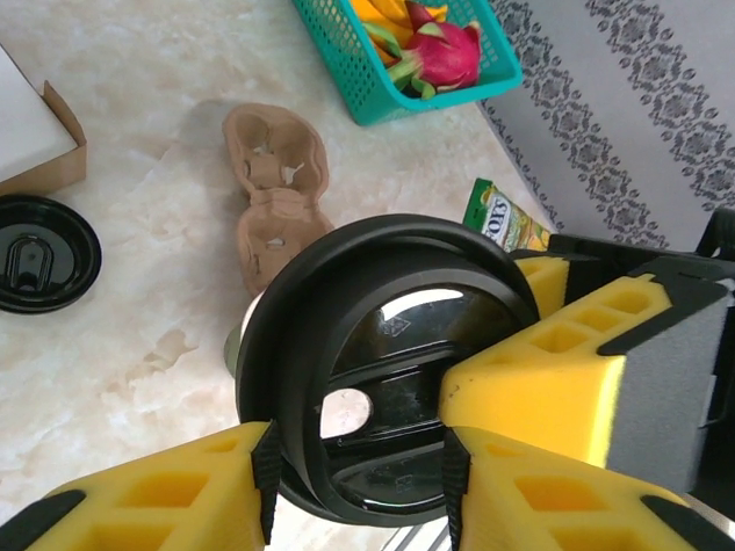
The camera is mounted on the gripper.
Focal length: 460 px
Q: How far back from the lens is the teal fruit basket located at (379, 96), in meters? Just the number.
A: 0.519
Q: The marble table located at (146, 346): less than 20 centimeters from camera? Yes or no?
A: no
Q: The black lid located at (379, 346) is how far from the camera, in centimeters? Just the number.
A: 10.6
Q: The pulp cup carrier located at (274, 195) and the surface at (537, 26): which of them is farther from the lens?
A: surface at (537, 26)
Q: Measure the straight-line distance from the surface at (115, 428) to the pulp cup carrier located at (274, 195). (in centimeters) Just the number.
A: 24.4
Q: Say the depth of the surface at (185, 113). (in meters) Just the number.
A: 0.465
